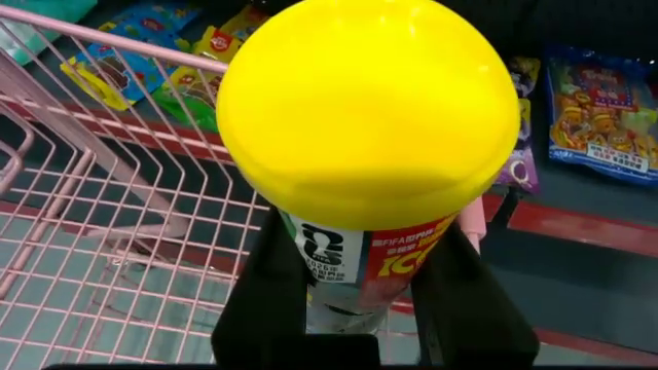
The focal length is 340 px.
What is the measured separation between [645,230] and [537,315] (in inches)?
15.69

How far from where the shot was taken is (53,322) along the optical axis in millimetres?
833

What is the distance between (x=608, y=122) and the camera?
0.455 metres

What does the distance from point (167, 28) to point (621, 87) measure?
27.36 inches

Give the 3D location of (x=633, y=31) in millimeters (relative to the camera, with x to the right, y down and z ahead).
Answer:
(469, -251, 508)

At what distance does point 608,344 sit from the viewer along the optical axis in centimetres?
73.6

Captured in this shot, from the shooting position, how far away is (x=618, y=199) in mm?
429

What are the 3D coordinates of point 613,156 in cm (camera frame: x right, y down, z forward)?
(37.1, -4.9, 43.0)

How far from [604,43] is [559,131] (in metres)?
0.221

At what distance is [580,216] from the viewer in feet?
1.379

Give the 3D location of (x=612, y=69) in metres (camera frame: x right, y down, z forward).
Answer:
(0.441, -0.195, 0.513)

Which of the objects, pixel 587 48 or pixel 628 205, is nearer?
pixel 628 205

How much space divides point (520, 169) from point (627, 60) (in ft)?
1.007

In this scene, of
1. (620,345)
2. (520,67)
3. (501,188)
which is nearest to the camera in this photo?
(501,188)

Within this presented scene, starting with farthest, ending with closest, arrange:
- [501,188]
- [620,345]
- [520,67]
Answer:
[620,345]
[520,67]
[501,188]

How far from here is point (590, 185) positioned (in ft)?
1.435

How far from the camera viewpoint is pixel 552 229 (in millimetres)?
440

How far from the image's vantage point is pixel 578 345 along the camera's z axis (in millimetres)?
760

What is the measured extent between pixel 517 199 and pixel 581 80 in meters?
0.235

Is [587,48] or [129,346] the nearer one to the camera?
[587,48]

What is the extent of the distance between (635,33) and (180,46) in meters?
0.700

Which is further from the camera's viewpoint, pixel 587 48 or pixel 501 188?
pixel 587 48

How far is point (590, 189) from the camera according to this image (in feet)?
1.424
